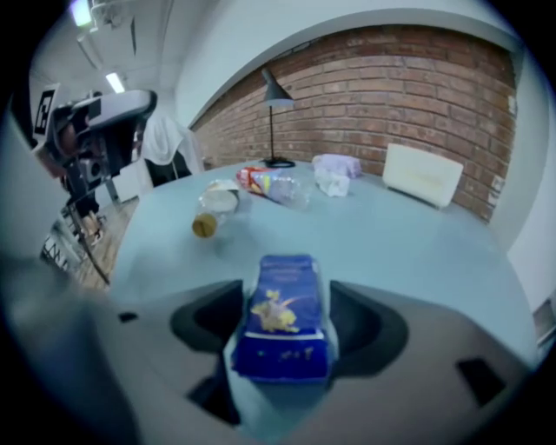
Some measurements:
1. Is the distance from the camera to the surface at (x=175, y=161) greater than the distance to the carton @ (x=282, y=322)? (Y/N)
Y
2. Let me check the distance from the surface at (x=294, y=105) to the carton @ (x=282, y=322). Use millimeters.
867 mm
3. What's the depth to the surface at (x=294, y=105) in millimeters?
593 mm
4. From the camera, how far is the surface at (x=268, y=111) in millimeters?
735 mm
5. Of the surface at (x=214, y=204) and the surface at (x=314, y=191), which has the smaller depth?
The surface at (x=214, y=204)
